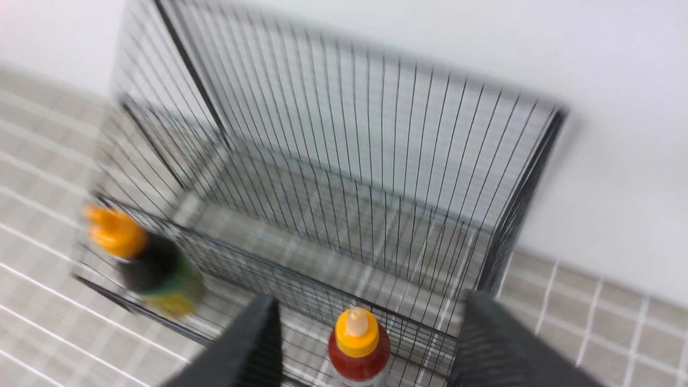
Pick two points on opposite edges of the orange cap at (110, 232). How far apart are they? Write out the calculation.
Real size ≈ 3.3 cm
Edge pixels: (100, 245), (126, 214)
Size in the image = √((126 − 100)² + (245 − 214)²) = 40 px
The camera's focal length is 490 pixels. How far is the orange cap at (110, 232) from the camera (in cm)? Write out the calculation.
Distance from the camera = focal length × real size / size in the image = 490 × 3.3 / 40 = 40.4 cm
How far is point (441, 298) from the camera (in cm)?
56.7
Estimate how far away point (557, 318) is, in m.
0.55
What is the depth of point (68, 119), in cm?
72.5
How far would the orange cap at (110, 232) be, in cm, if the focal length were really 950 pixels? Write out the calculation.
Distance from the camera = focal length × real size / size in the image = 950 × 3.3 / 40 = 78.4 cm
